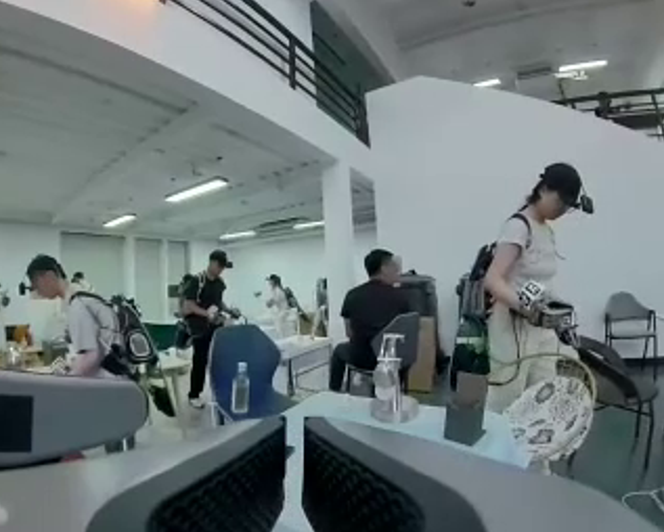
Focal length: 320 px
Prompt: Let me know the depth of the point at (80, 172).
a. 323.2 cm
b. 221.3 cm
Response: a.

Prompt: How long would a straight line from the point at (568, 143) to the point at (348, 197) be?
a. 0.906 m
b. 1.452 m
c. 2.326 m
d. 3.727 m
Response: c.

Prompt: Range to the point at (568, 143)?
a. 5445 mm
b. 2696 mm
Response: b.

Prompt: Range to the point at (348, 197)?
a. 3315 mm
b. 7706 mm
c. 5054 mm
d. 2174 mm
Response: a.

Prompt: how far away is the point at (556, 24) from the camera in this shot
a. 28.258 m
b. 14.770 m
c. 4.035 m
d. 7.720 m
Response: c.

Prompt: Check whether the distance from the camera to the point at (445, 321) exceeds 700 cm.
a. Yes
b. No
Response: b.

